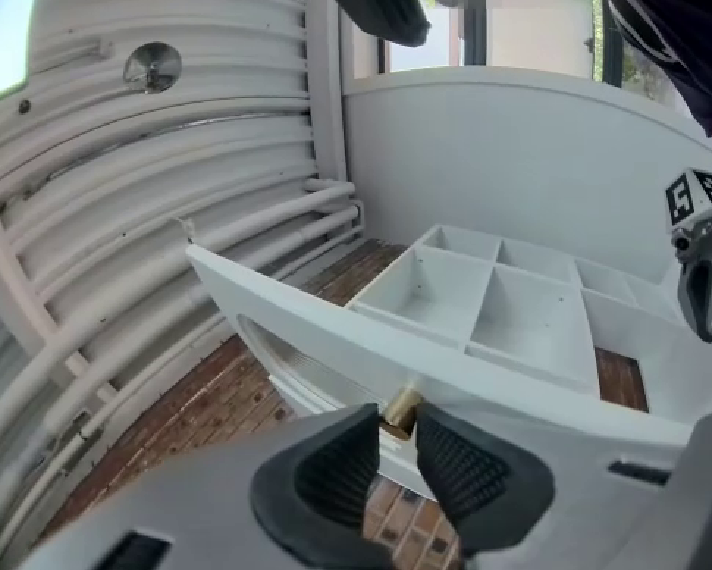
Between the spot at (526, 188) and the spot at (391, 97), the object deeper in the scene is the spot at (391, 97).
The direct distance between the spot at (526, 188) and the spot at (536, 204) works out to 4.1 inches.
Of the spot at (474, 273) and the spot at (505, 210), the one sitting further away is the spot at (505, 210).
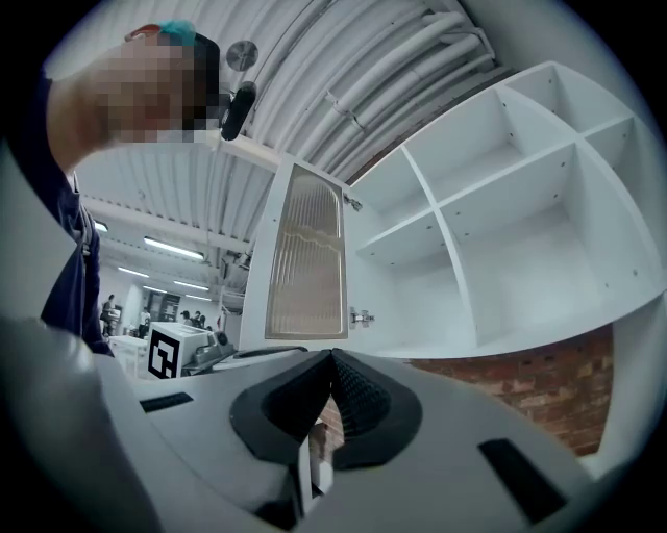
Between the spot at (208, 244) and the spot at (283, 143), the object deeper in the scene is the spot at (208, 244).
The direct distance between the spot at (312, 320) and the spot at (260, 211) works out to 85.1 inches.
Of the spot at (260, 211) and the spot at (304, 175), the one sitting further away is the spot at (260, 211).
